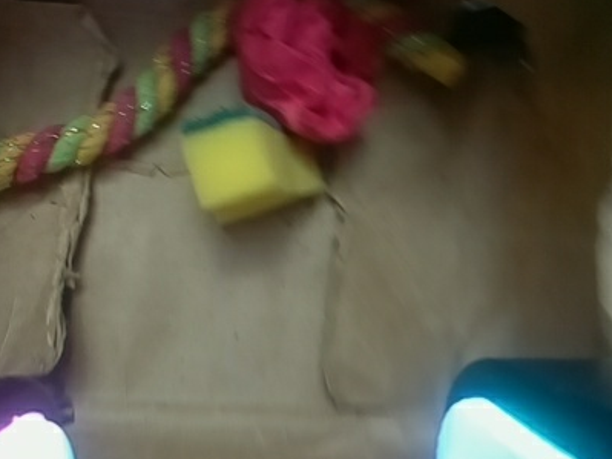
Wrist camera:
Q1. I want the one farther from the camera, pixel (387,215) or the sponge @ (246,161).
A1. pixel (387,215)

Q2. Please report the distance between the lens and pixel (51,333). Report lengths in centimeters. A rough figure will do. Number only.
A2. 17

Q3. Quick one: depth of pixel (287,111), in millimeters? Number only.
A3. 175

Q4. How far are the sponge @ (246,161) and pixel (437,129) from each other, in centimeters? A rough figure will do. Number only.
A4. 10

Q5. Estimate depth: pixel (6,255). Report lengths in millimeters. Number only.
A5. 179

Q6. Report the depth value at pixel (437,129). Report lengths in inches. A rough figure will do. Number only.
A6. 9

